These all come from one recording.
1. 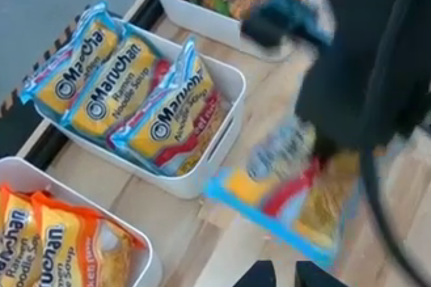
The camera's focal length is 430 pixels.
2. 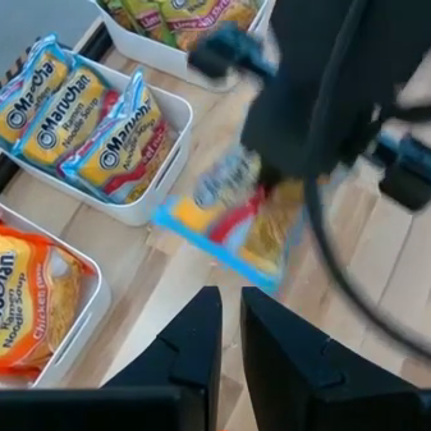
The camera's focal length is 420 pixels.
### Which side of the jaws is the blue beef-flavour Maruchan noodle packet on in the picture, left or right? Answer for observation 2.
Left.

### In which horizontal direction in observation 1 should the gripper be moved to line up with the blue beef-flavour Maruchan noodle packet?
Left.

